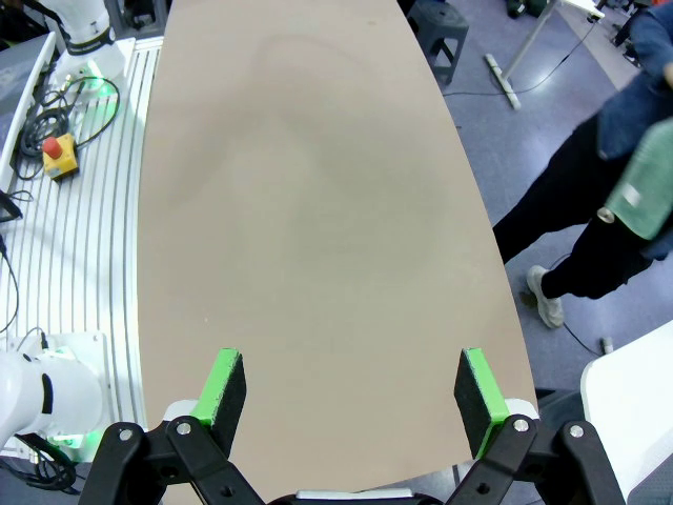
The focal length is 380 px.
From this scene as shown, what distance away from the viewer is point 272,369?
510mm

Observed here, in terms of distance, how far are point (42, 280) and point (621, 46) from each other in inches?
200.59

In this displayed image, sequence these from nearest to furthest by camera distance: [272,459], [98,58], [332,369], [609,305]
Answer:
[272,459], [332,369], [98,58], [609,305]

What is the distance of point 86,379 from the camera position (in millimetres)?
539

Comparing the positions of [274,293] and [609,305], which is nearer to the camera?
[274,293]

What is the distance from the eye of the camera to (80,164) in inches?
28.08

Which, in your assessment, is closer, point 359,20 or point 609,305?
point 359,20

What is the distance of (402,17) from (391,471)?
100.5 cm

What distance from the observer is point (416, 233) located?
2.042 feet

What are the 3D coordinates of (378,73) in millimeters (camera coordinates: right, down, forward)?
(86, -398, 742)

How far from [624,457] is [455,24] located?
1986 mm

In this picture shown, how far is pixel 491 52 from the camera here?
227.6 cm

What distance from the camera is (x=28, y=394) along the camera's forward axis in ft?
1.171

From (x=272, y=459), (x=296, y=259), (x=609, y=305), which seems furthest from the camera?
(x=609, y=305)

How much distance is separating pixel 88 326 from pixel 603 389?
0.999 m

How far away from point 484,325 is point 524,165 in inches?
66.40

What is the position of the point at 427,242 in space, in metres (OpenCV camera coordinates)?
(0.149, -0.030, 0.620)

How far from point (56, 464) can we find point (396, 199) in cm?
76.6

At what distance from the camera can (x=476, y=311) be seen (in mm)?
592

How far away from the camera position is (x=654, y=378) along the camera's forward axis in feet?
2.004

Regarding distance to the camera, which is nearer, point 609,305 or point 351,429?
point 351,429

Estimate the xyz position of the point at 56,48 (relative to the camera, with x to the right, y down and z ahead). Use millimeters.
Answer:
(-841, -632, 784)

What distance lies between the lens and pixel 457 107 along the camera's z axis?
6.534 feet
